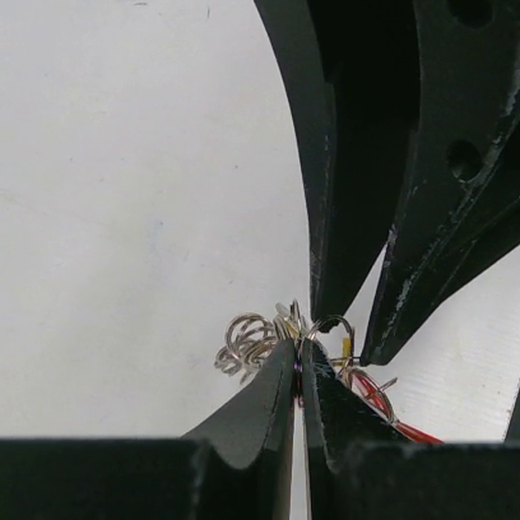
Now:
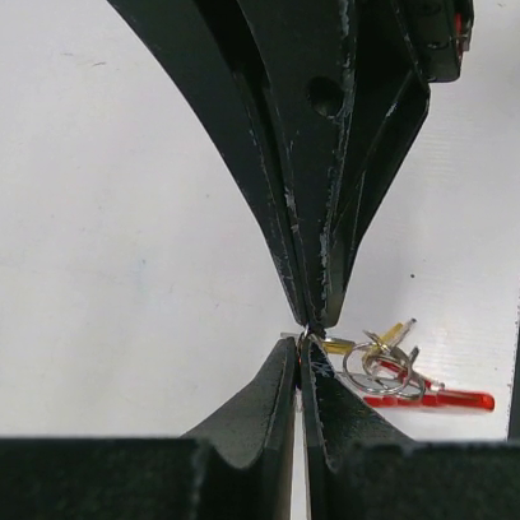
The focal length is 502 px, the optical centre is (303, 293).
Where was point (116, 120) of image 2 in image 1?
[151, 69]
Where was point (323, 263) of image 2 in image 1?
[397, 306]
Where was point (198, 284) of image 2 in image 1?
[213, 257]
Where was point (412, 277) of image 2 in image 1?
hidden
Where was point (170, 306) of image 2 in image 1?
[182, 274]
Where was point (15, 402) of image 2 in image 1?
[11, 345]
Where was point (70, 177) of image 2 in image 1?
[95, 122]
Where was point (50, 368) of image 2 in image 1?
[50, 317]
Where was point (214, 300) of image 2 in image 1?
[228, 276]
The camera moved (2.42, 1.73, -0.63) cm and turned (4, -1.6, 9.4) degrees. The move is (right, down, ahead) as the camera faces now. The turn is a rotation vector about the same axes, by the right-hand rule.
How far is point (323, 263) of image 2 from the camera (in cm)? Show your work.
Match in image 1: (397, 306)
Lens distortion: small
Corrected for the turn = (397, 306) rotated by (-4, 1.6, -9.4) degrees = (416, 324)
Shift in x = 416 - 323 = 93 px
Pixels from centre = 416 - 303 = 113 px
Depth = (focal length * move right - pixels from centre * move ahead) / shift = (502 * 2.42 - 113 * (-0.63)) / 93 = (1214.84 - (-71.19)) / 93 = 1286.03 / 93 = 13.8 cm
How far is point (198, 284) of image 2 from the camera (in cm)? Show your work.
Match in image 1: (213, 257)
Lens distortion: small
Corrected for the turn = (213, 257) rotated by (-4, 1.6, -9.4) degrees = (226, 306)
Shift in x = 226 - 198 = 28 px
Pixels from centre = 226 - 303 = -77 px
Depth = (focal length * move right - pixels from centre * move ahead) / shift = (502 * 2.42 - (-77) * (-0.63)) / 28 = (1214.84 - 48.51) / 28 = 1166.33 / 28 = 41.7 cm
